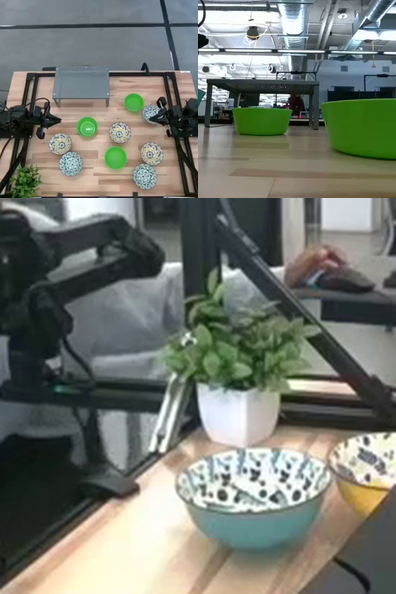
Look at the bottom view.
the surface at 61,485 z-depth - 74.2 cm
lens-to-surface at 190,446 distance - 79.0 cm
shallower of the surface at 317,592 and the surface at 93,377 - the surface at 317,592
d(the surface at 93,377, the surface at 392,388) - 39.0 cm
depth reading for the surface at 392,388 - 87.8 cm
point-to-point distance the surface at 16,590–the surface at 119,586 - 7.2 cm
